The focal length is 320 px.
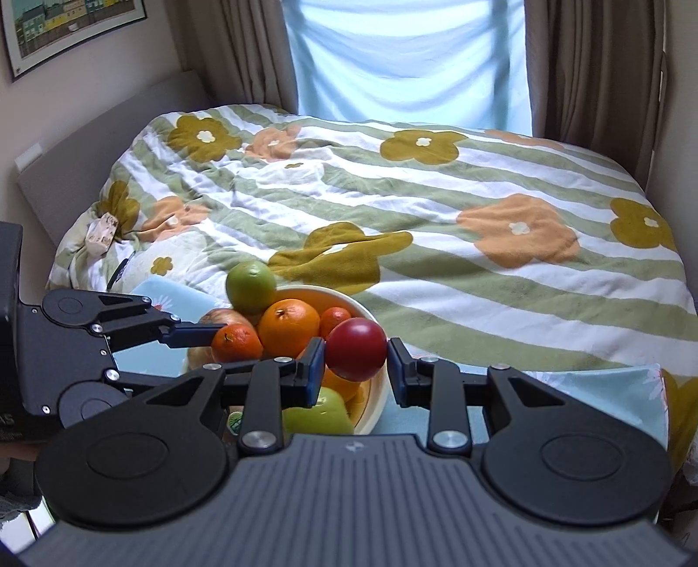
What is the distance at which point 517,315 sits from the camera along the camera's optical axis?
0.513m

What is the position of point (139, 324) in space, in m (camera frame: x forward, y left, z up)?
(0.173, 0.136, -0.036)

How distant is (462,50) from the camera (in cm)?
108.9

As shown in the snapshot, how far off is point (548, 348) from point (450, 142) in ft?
2.405

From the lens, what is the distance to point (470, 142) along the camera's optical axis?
94.3 cm

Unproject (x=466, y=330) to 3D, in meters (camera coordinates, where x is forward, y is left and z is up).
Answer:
(0.516, -0.190, -0.105)

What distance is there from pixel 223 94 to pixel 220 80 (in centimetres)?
8.0

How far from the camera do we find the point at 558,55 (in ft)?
2.740

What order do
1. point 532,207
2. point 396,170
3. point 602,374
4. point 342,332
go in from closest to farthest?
point 342,332
point 602,374
point 532,207
point 396,170

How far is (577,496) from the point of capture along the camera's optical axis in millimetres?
34

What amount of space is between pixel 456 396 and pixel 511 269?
23.12 inches

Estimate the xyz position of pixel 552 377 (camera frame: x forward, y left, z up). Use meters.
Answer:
(0.275, -0.204, -0.112)

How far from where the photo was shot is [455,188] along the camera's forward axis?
31.81 inches

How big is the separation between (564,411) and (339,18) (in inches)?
63.70

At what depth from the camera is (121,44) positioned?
96.1cm

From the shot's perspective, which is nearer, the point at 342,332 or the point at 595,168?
the point at 342,332

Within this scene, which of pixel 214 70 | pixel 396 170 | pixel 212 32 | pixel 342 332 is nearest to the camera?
pixel 342 332

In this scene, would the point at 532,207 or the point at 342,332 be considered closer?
the point at 342,332

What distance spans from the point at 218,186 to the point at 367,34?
94.1cm

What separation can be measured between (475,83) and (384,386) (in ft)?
4.526

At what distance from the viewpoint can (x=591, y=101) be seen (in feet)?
2.831

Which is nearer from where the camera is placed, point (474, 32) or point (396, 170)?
point (396, 170)

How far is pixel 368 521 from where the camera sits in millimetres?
38
